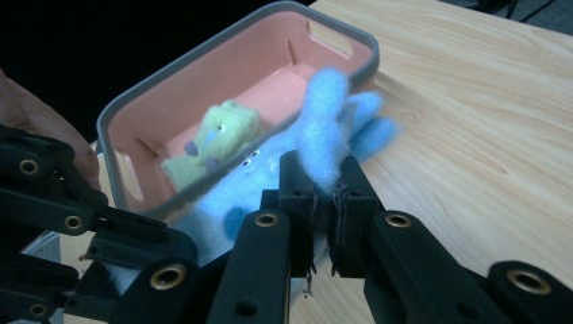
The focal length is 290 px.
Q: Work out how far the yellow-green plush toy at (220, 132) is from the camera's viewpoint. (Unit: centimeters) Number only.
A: 30.7
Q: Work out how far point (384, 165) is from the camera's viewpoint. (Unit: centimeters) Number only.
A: 28.9
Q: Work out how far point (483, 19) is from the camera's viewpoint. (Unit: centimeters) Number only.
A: 37.3
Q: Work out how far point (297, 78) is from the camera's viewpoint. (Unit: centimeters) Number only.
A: 40.0
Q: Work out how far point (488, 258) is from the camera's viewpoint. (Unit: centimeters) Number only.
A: 21.7
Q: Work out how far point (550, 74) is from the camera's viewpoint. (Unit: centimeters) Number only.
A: 29.7
